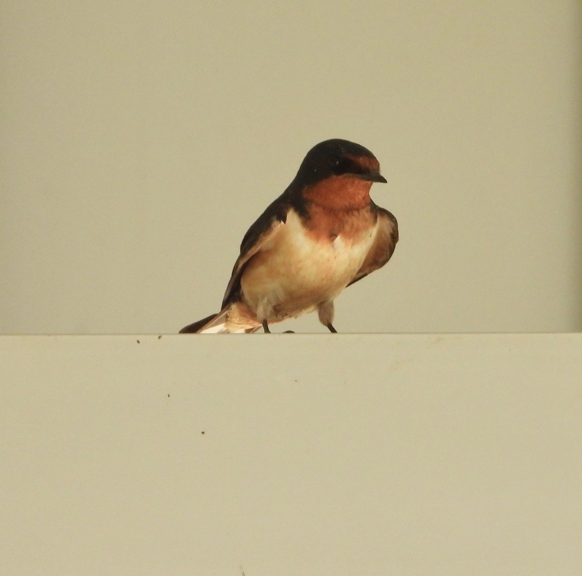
Of the point at (24, 374) and the bird at (307, 243), the one sitting further away is the bird at (307, 243).
The range from the camera to the point at (68, 482) is 35.3 centimetres.
The actual distance between the point at (68, 482) and the bird at (307, 243) is close to 15.1 centimetres.
